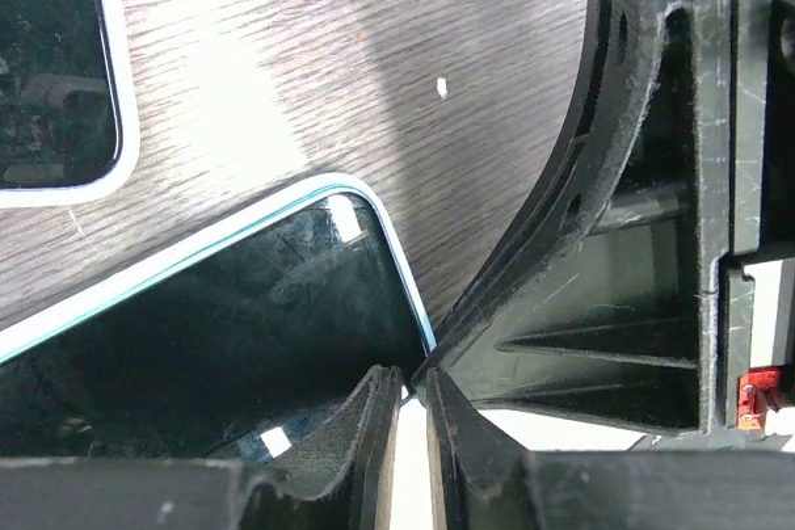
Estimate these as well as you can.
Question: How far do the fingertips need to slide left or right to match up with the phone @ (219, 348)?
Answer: 1.8 inches left

